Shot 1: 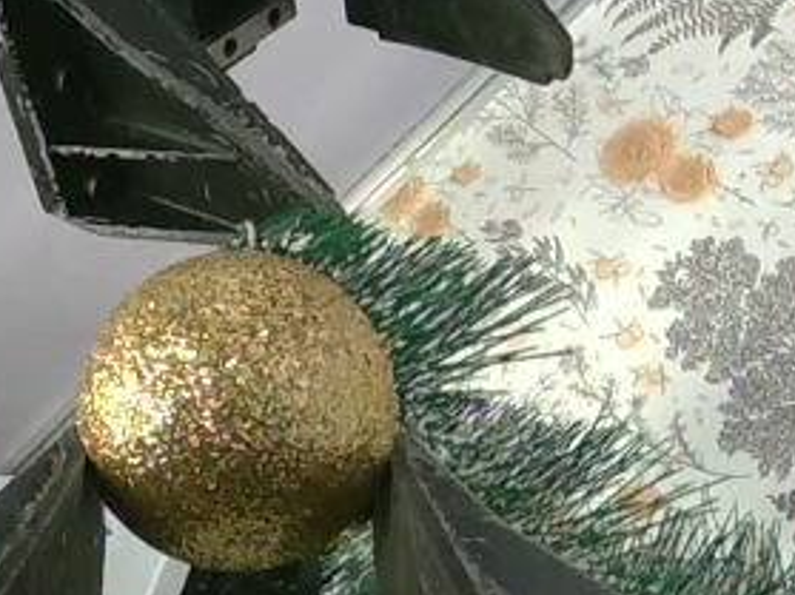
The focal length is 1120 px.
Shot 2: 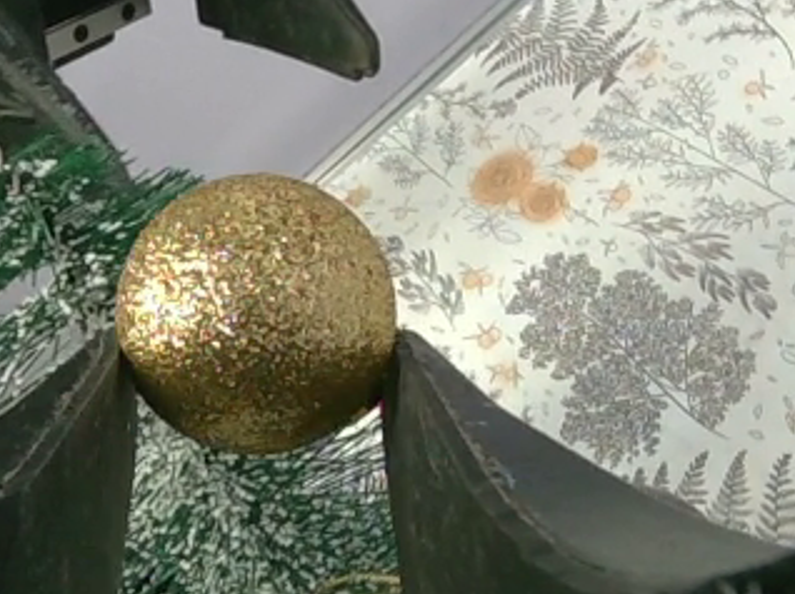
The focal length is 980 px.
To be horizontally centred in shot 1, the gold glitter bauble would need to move right.
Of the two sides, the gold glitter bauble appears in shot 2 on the left.
